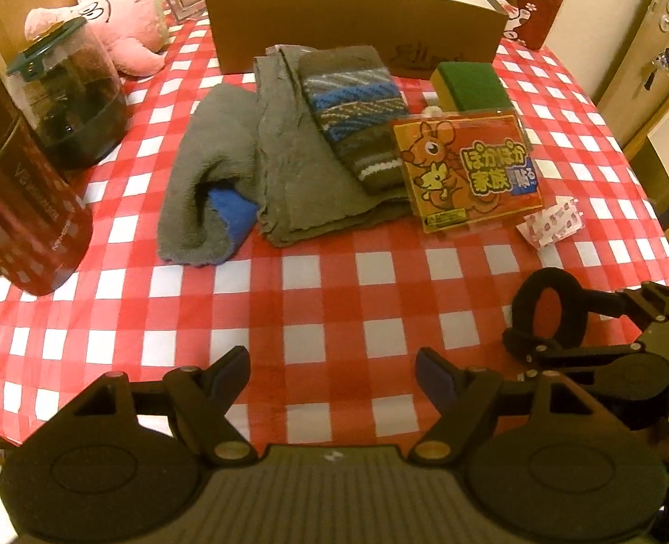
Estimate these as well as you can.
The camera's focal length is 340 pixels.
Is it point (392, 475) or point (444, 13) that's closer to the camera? Looks like point (392, 475).
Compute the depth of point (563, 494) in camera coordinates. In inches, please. Around 1.6 in.
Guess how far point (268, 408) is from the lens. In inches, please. Its depth is about 8.1 in.
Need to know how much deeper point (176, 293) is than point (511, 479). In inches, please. by 7.7 in
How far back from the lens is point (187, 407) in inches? Depth: 2.9 in.
